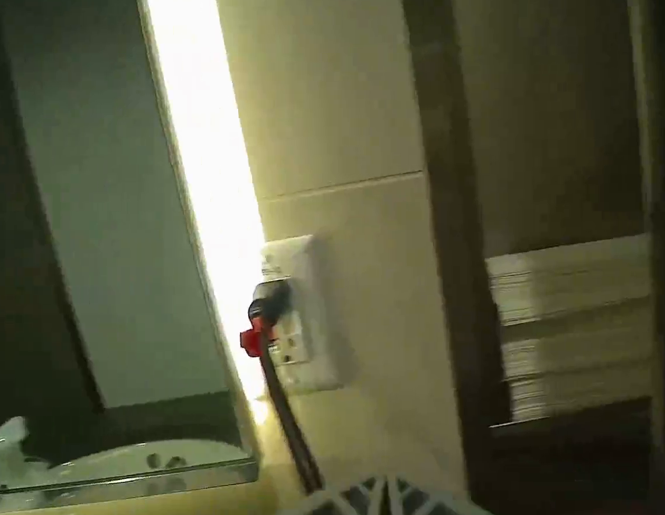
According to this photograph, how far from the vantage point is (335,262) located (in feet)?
1.38

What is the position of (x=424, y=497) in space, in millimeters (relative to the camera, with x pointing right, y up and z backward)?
(17, -45, -101)

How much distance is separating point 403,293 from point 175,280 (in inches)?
6.44

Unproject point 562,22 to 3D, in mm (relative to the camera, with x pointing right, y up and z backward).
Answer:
(159, 167, -386)

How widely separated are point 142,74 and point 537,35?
0.26 meters

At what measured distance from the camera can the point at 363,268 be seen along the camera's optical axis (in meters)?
0.42

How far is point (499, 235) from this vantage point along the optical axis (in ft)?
1.39

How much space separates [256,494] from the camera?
1.516 ft

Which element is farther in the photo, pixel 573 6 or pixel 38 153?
pixel 573 6

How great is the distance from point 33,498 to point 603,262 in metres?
0.48

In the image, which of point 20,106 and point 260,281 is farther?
point 260,281

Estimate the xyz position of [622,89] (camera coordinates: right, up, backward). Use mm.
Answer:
(210, 127, -398)

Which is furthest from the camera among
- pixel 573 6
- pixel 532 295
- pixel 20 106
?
pixel 532 295

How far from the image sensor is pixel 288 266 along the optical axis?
416 millimetres

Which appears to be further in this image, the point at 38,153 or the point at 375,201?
the point at 375,201

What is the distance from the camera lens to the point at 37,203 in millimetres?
363

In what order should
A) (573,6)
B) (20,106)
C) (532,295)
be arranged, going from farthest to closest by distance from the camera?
(532,295)
(573,6)
(20,106)

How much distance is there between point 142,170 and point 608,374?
389mm

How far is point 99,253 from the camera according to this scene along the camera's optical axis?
368mm

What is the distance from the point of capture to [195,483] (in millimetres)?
390

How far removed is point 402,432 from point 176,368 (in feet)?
0.61

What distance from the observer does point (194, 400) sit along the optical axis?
386 mm

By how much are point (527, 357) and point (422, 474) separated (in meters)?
0.13
